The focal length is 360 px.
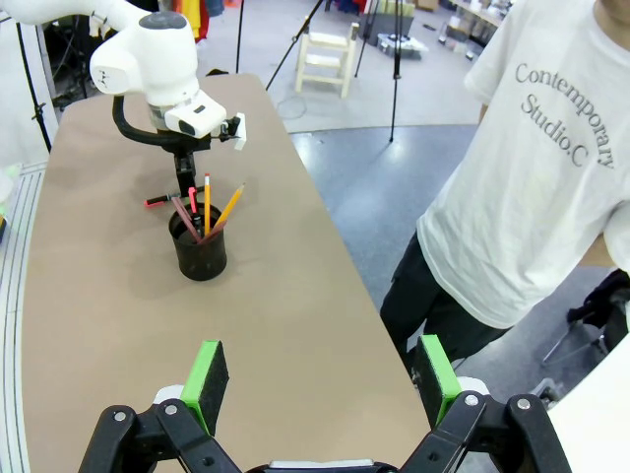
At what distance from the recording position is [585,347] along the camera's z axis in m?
1.581

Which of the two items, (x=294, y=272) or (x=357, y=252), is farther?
(x=357, y=252)

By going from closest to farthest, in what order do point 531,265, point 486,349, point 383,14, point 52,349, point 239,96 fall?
point 52,349 → point 531,265 → point 239,96 → point 486,349 → point 383,14

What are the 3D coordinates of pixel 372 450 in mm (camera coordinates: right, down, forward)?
(80, 281, 432)

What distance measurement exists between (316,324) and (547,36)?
22.57 inches

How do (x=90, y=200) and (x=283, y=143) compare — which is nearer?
(x=90, y=200)

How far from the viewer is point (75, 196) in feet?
2.044

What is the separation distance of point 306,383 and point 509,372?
58.52 inches

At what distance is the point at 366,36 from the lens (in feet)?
11.234

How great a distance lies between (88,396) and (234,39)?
374.7 centimetres

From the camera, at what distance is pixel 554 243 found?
1.632 feet

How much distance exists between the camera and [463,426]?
84 mm

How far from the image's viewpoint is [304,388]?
1.566 feet

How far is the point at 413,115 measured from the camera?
2804 millimetres

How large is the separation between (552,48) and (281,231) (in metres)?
0.552

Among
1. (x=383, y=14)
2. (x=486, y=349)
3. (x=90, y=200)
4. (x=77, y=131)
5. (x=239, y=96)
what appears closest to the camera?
(x=90, y=200)

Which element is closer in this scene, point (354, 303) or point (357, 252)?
point (354, 303)

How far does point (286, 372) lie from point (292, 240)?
0.239 meters

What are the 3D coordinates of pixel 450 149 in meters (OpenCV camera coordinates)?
(1.058, -0.755, 2.576)

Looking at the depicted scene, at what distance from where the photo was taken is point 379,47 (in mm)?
3713

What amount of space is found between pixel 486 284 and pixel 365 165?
1.748 meters

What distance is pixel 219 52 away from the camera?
9.886ft

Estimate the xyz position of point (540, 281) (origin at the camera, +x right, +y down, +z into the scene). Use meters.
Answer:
(0.412, 0.064, 0.558)
